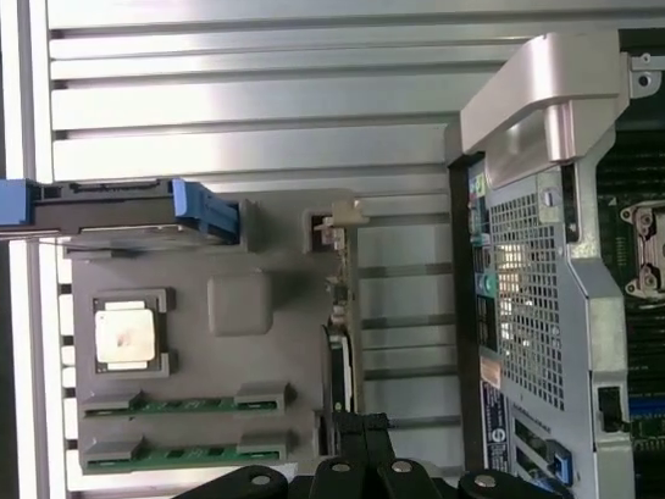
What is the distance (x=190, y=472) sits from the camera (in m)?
0.37

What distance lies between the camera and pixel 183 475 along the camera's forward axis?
366mm

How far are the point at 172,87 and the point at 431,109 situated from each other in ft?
0.67

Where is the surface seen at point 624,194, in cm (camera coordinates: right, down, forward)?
(22.2, -4.2, 36.1)

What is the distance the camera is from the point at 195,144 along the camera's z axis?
0.38 m

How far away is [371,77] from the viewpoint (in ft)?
1.25

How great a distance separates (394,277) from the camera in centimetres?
37.6

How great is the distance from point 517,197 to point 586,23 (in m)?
0.21

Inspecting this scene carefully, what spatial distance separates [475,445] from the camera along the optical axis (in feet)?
1.17

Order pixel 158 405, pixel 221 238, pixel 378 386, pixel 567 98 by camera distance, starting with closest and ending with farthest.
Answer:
1. pixel 567 98
2. pixel 221 238
3. pixel 158 405
4. pixel 378 386

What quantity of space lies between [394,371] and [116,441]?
0.22 metres

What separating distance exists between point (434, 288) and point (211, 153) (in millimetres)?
204

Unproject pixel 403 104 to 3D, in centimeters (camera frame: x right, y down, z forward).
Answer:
(5.6, -11.5, 38.0)

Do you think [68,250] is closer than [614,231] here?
Yes

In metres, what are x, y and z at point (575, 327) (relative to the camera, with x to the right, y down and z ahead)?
(0.111, 0.036, 0.218)

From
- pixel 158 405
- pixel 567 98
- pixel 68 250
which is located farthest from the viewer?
pixel 158 405

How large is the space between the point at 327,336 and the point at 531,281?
0.12 m

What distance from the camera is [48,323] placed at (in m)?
0.37

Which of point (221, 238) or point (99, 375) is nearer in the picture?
point (221, 238)

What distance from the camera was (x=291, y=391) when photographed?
1.186 ft

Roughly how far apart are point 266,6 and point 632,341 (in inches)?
15.10

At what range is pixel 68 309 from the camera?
37.0 cm

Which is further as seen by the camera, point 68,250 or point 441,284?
point 441,284
